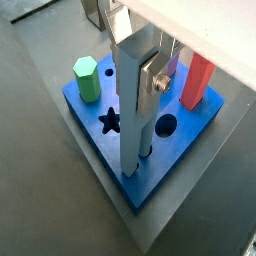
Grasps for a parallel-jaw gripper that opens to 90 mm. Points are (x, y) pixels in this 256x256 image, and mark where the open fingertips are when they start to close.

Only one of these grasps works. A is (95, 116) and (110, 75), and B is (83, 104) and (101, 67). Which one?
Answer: B

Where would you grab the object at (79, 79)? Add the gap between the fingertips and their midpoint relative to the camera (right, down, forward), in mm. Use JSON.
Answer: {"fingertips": [[72, 89], [105, 78]], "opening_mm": 63, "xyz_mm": [-67, -64, 291]}

